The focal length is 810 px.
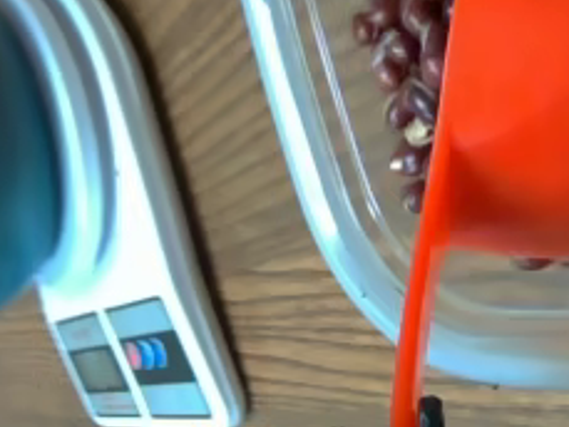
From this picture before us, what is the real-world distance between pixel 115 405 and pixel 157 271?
0.118m

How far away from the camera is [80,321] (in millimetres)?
420

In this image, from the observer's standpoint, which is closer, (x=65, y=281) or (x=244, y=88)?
(x=244, y=88)

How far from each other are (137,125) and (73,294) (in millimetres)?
113

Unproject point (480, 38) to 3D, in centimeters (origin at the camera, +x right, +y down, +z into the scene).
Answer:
(2.5, -2.2, 9.9)

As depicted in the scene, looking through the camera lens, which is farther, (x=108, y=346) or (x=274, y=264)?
(x=108, y=346)

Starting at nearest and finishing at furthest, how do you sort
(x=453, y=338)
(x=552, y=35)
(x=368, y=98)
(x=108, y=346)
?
(x=552, y=35) < (x=453, y=338) < (x=368, y=98) < (x=108, y=346)

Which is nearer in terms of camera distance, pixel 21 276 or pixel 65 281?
pixel 21 276

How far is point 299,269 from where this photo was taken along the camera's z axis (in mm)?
293

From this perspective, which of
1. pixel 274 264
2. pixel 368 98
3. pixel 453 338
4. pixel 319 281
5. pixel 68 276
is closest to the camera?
pixel 453 338

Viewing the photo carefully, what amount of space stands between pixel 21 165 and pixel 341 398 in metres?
0.152

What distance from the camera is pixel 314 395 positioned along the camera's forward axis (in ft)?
0.993

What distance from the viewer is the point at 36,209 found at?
339mm

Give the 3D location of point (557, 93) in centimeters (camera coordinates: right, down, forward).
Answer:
(3.5, -1.5, 9.8)

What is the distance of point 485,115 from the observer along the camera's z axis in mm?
100

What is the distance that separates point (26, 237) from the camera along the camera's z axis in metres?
0.340

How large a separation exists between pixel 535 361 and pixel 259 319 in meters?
0.215

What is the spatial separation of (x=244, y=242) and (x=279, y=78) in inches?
6.84

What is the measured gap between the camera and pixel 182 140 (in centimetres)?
34.3

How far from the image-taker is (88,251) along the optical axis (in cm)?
35.9

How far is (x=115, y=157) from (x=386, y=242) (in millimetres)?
214

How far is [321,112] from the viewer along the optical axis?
0.149 meters

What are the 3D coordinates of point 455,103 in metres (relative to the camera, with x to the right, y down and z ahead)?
(0.022, -0.014, 0.101)
